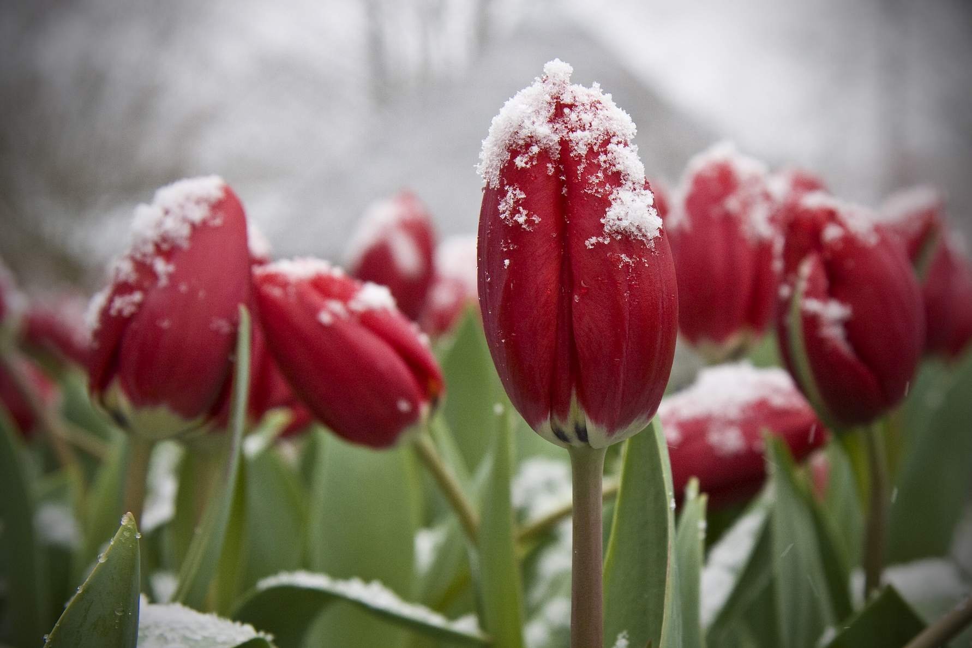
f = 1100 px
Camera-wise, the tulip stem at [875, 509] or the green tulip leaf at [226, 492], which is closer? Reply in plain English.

Going with the green tulip leaf.

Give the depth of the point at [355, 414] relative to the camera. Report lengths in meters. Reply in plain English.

0.248 metres, roughly.

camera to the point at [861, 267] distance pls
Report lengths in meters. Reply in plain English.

It's about 0.252 metres away.

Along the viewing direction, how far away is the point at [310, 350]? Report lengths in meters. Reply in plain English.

Its depth is about 0.241 metres.

